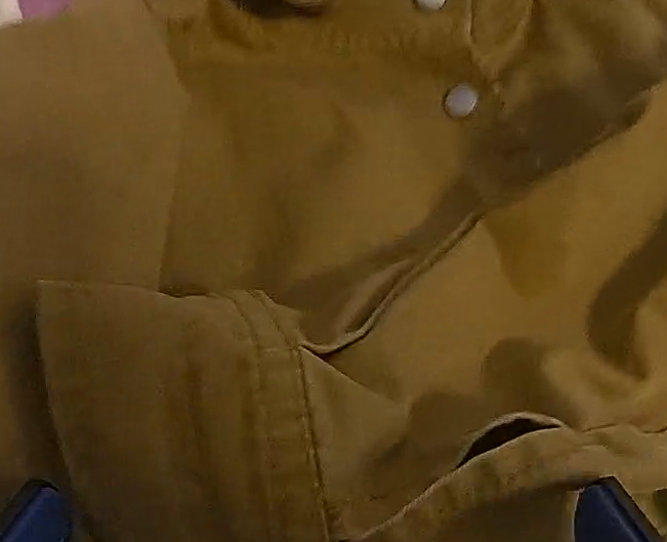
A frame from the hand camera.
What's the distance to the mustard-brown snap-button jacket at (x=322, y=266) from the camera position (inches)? 6.9
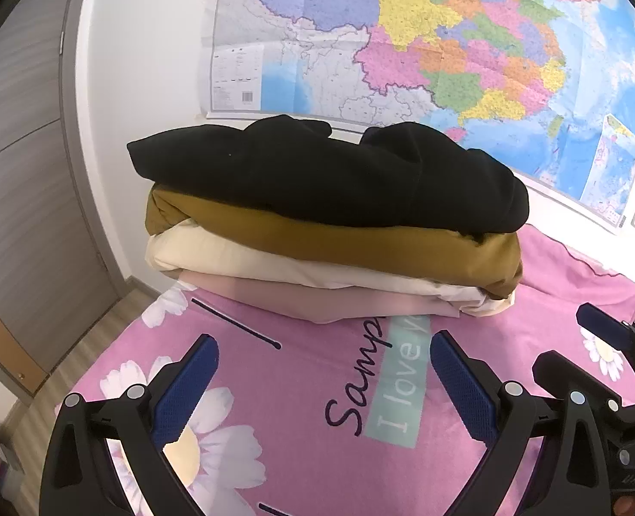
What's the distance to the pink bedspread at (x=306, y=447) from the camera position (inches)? 6.7
